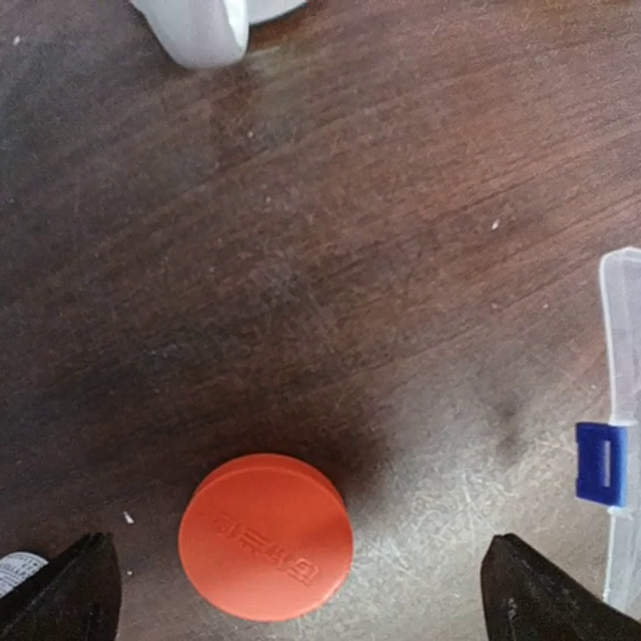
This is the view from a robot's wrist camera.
How far forward is the white mug, measured from the fingertips along where the gripper points? [cm] Roughly is fine.
Answer:
5 cm.
Relative to the hand, does the small white bottle fall on the left or right?
Answer:
Left.
In the gripper frame, how far must I translate up or down so I'm aligned with the small white bottle? [cm] Roughly is fine.
Answer:
Down by 4 cm.
how far should the hand go to the side and up or down to be in front of the white mug
[cm] Roughly is fine.
Answer:
Left by 2 cm, up by 12 cm.
